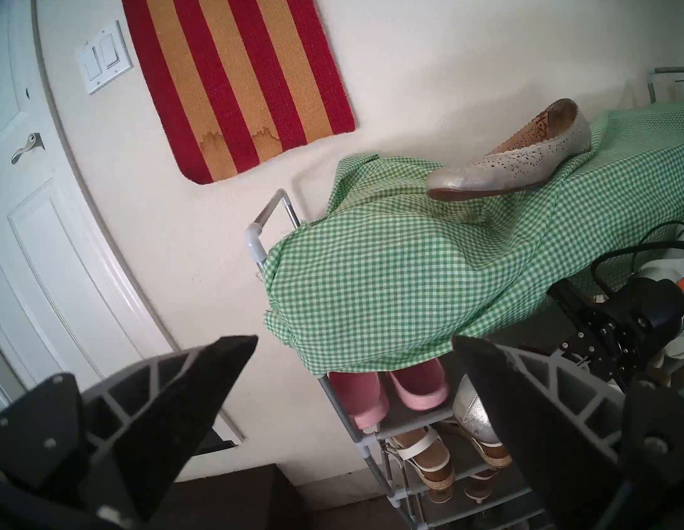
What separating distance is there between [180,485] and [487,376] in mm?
1212

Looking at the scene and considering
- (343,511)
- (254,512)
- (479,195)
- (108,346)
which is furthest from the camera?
(343,511)

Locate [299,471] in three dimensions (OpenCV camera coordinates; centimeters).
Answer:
(-13.7, 64.4, 90.1)

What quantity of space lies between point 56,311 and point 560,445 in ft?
3.653

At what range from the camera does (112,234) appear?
621 mm

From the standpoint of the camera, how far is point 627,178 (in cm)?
26.6

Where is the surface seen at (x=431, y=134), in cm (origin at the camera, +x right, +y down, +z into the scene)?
(17.4, -25.5, 57.2)

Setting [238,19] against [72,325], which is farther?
[72,325]

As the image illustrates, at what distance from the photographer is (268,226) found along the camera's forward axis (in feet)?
2.036

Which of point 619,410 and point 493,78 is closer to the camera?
point 619,410

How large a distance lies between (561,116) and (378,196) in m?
0.252

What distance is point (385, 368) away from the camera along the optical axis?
325mm

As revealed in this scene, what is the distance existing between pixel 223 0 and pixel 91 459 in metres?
0.687

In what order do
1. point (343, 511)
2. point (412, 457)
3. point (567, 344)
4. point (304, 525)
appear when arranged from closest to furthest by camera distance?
point (567, 344)
point (412, 457)
point (304, 525)
point (343, 511)

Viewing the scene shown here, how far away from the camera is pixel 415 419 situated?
0.431m

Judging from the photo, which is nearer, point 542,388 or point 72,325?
point 542,388

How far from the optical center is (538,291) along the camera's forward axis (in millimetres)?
277

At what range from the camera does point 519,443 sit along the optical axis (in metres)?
0.072

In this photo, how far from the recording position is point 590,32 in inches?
19.32

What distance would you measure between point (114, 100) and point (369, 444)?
77.2cm

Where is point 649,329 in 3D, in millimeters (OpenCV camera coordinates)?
(254, 55, 203)

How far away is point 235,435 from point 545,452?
934 millimetres

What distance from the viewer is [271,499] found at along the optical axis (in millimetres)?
775
